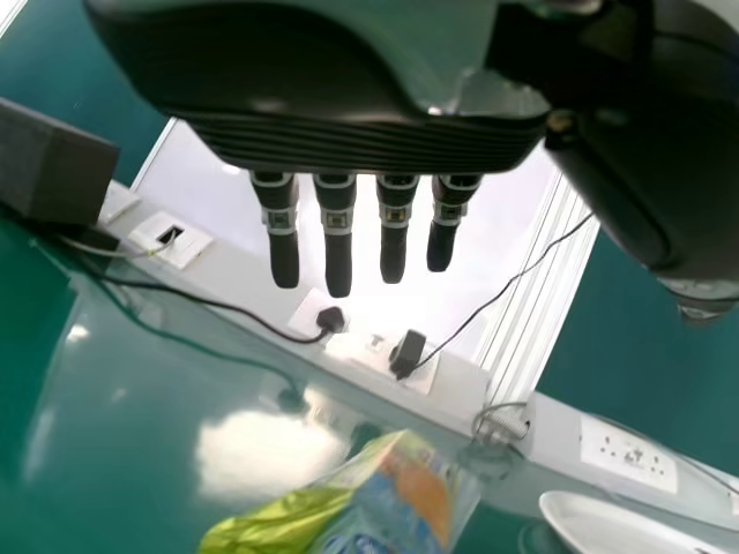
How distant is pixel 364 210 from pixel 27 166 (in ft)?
1.465

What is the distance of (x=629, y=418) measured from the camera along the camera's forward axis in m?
0.600

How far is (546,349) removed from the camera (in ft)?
2.032

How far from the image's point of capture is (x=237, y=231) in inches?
25.92

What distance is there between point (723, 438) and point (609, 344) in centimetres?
30.8

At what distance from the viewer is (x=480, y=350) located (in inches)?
24.42

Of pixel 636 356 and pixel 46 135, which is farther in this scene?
pixel 636 356

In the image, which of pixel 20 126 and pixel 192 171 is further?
pixel 192 171

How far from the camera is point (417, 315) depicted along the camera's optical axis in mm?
621

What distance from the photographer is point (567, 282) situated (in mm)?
640

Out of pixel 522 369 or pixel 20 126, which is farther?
pixel 522 369

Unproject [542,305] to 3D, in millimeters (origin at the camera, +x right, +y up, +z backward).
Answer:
(242, -59, -633)

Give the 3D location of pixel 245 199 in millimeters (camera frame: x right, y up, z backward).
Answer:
(-204, 103, -670)

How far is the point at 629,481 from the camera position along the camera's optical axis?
0.505 metres

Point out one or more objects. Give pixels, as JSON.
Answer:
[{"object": "packet", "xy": [370, 502]}]

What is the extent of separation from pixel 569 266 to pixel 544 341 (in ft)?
0.402

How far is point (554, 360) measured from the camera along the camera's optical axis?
2.022 ft

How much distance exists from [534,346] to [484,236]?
0.179 meters
